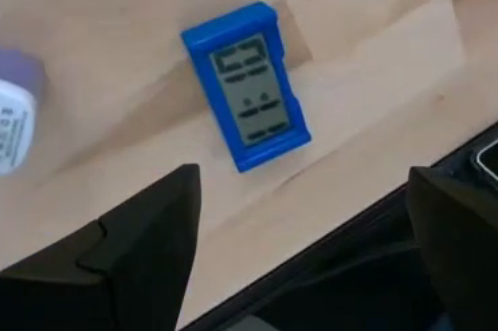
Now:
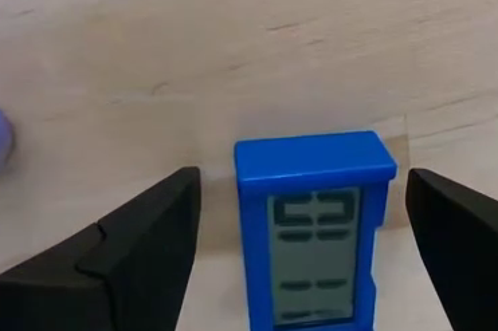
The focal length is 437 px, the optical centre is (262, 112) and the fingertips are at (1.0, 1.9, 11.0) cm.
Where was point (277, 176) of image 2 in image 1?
[210, 37]
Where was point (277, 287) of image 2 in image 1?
[237, 117]
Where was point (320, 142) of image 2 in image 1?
[230, 15]
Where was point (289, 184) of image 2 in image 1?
[218, 41]
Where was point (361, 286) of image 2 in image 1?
[288, 101]
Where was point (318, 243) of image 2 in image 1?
[251, 78]
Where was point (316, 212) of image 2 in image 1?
[242, 58]
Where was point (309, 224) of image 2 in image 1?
[241, 67]
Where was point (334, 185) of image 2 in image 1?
[246, 35]
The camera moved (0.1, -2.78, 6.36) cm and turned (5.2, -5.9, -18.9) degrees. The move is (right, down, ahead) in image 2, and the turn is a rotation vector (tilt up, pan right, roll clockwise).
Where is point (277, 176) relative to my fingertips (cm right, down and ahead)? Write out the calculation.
Same point in image 1: (210, 37)
Lens distortion: small
Corrected for the turn = (210, 37) rotated by (-5.2, 5.9, 18.9) degrees = (275, 72)
Disparity in y = 72 - 176 = -104 px
Pixels from centre = 72 - 112 = -40 px
Depth = (focal length · move down - pixels from centre · move ahead) / disparity = (437 · (-2.78) - (-40) · 6.36) / (-104) = (-1214.86 - (-254.4)) / (-104) = -960.46 / (-104) = 9.2 cm
Right of the camera = (x - centre x) · depth / focal length = (277 - 262) · 9.2 / 437 = 0.3 cm
Down from the camera = (y - centre y) · depth / focal length = (176 - 112) · 9.2 / 437 = 1.3 cm
Offset = (right, down, depth) - fingertips = (0.3, 1.3, 9.2) - (1.0, 1.9, 11.0) = (-0.7, -0.6, -1.8) cm
If I closed now, would that point be between the fingertips? maybe
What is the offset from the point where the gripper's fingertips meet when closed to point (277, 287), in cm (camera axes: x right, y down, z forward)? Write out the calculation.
Same point in image 1: (237, 117)
Lens distortion: small
Corrected for the turn = (237, 117) rotated by (-5.2, 5.9, 18.9) degrees = (274, 155)
Disparity in y = 155 - 287 = -132 px
Pixels from centre = 155 - 112 = 43 px
Depth = (focal length · move down - pixels from centre · move ahead) / disparity = (437 · (-2.78) - 43 · 6.36) / (-132) = (-1214.86 - 273.48) / (-132) = -1488.34 / (-132) = 11.3 cm
Right of the camera = (x - centre x) · depth / focal length = (277 - 262) · 11.3 / 437 = 0.4 cm
Down from the camera = (y - centre y) · depth / focal length = (287 - 112) · 11.3 / 437 = 4.5 cm
Offset = (right, down, depth) - fingertips = (0.4, 4.5, 11.3) - (1.0, 1.9, 11.0) = (-0.6, 2.6, 0.3) cm
If I closed now, would that point be between the fingertips? no
